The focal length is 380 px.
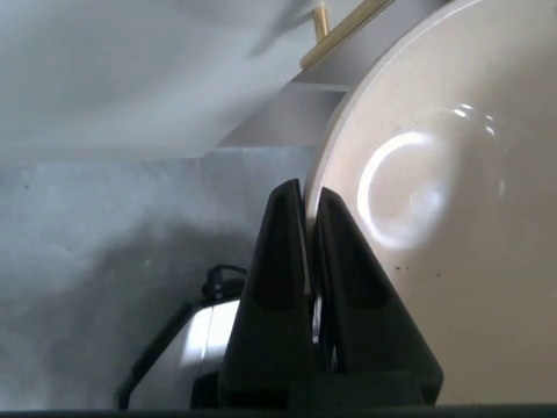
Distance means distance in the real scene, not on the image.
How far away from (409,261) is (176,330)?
40.9 cm

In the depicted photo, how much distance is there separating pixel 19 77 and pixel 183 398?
1.373 feet

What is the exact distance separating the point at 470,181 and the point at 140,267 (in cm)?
63.9

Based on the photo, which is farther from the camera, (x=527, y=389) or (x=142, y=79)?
(x=142, y=79)

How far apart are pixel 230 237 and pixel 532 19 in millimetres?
693

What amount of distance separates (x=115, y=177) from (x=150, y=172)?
62 mm

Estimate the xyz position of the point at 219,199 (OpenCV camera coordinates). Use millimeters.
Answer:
(-119, -20, 772)

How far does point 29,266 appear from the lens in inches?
24.03

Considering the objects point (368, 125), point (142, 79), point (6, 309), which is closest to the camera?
point (368, 125)

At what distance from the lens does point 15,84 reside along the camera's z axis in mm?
286

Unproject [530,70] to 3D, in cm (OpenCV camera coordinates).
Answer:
(9.5, -5.2, 14.1)

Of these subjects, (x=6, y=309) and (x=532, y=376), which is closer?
(x=532, y=376)

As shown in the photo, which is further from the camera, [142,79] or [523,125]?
[142,79]

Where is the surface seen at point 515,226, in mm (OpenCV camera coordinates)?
(107, 8, 168)

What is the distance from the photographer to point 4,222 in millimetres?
596

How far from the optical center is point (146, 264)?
0.700 meters

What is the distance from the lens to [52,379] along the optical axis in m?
0.619

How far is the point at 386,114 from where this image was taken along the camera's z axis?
0.145 metres

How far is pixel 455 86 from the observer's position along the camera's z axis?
14.7cm

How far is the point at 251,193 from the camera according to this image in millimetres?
807

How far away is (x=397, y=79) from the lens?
0.134m

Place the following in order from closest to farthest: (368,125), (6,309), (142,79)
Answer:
(368,125)
(142,79)
(6,309)

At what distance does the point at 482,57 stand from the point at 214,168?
2.182ft
